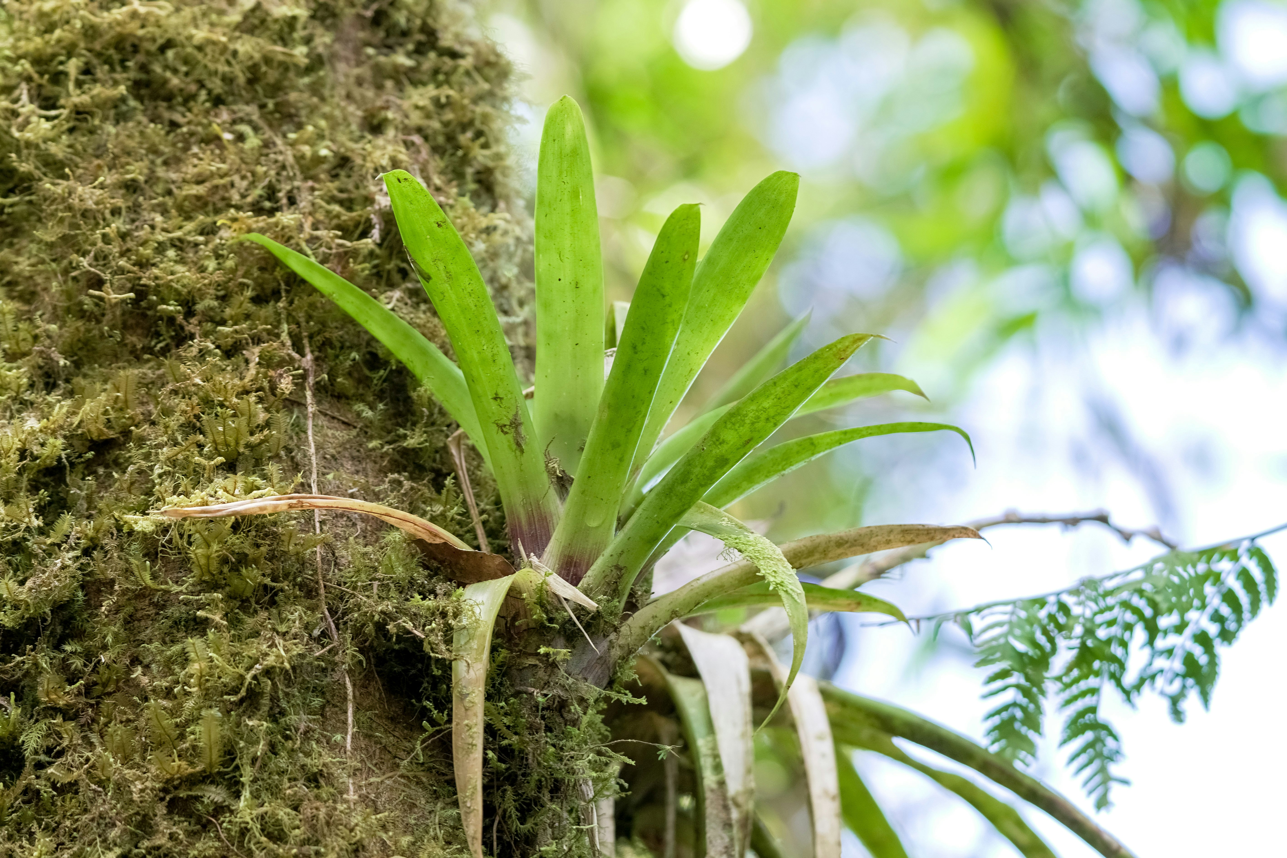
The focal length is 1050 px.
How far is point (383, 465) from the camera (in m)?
0.54
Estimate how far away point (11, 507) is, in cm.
47.6
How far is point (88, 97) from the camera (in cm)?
57.9
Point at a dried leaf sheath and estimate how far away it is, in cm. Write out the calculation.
Location: (402, 520)
Edge pixels: (160, 510), (512, 569)
Span in pixels = √((512 - 160)² + (569 - 510)²) = 357 px
True span ≈ 15.7 cm
Depth = focal length × true span / span in pixels = 1050 × 15.7 / 357 = 46.2 cm
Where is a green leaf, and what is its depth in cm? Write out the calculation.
Location: (480, 359)
Edge pixels: (403, 170), (546, 544)
Span in pixels = √((546 - 403)² + (544 - 170)²) = 400 px
True span ≈ 17.8 cm
Depth = focal length × true span / span in pixels = 1050 × 17.8 / 400 = 46.7 cm
